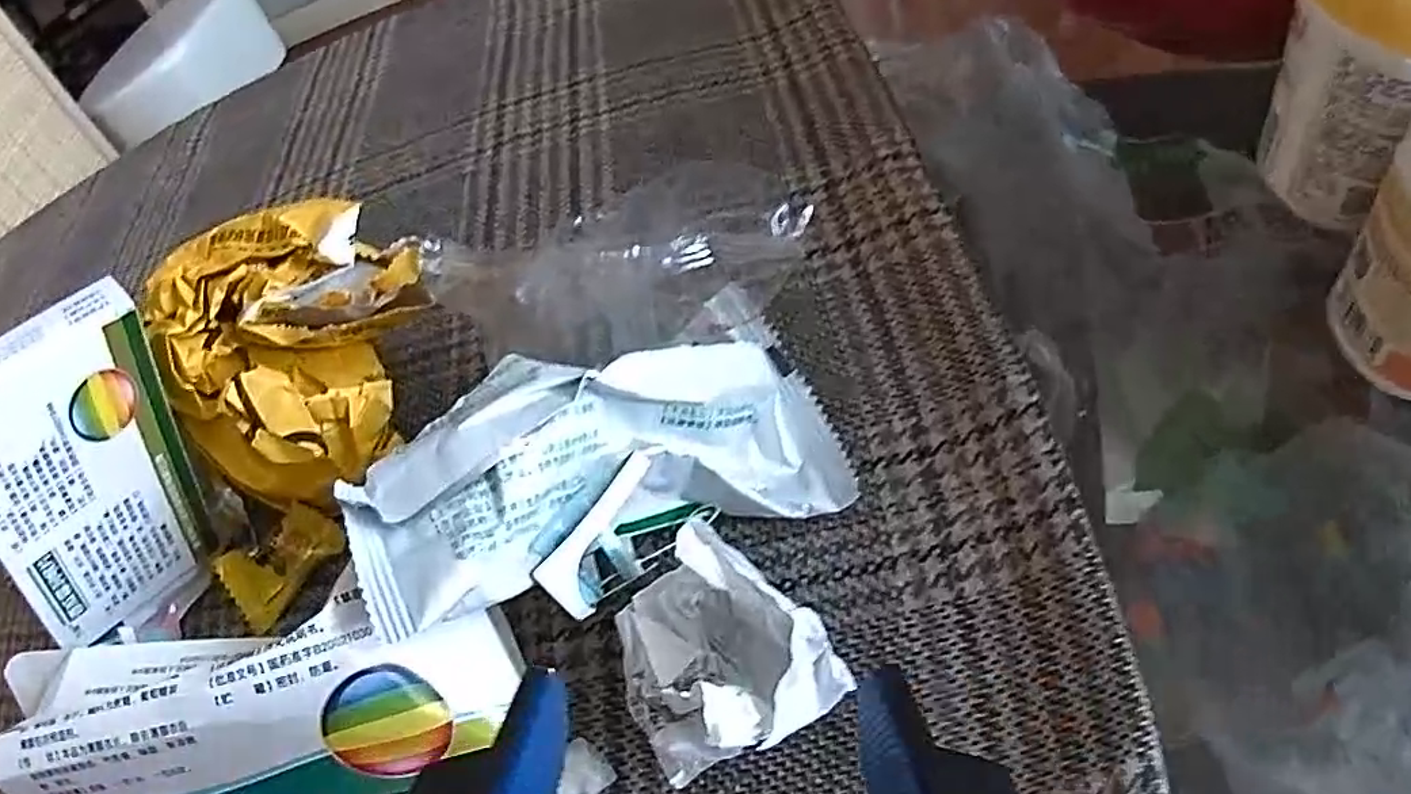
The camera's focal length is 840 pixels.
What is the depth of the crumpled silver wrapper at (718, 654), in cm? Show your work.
Actual span ≈ 4.4 cm
Edges: (672, 568), (769, 747)
Span in the image = √((769 − 672)² + (747 − 568)²) = 204 px
Distance from the camera = focal length × actual span / span in the image = 840 × 4.4 / 204 = 18.1 cm
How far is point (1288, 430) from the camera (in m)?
0.256
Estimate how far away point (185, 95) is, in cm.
102.4
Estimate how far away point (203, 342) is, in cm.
20.2
